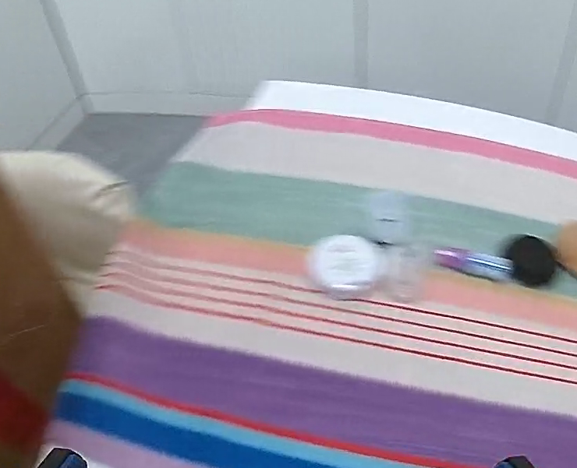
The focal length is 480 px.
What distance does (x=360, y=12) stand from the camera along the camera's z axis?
99.6 cm

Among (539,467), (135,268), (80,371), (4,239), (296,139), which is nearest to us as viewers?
(539,467)

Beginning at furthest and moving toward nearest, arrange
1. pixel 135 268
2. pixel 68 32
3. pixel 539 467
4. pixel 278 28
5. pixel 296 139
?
pixel 68 32
pixel 278 28
pixel 296 139
pixel 135 268
pixel 539 467

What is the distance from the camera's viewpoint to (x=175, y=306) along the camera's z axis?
373 mm

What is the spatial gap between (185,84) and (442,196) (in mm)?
1044

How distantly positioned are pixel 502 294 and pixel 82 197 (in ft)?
1.21

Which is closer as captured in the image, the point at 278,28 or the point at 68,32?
the point at 278,28

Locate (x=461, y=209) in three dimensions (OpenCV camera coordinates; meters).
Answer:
(0.158, -0.026, 0.423)

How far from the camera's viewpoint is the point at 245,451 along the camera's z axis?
29.0 cm

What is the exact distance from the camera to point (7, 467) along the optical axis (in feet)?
0.96

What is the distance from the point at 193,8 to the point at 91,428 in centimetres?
107.6

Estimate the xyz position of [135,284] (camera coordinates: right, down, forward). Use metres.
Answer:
(-0.128, 0.040, 0.387)

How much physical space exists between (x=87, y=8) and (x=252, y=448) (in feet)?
4.29

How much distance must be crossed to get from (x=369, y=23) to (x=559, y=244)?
0.80 m

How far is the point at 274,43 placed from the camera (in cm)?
112.7

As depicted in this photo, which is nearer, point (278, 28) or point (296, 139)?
point (296, 139)

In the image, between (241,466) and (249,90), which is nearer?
(241,466)

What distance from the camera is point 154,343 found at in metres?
0.35

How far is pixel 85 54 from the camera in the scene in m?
1.30

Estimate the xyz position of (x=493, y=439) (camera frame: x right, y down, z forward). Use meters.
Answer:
(0.139, 0.133, 0.280)

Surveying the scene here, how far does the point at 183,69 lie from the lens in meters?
1.26

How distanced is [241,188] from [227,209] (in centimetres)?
2.9

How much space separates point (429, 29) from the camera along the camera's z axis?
97.0 cm
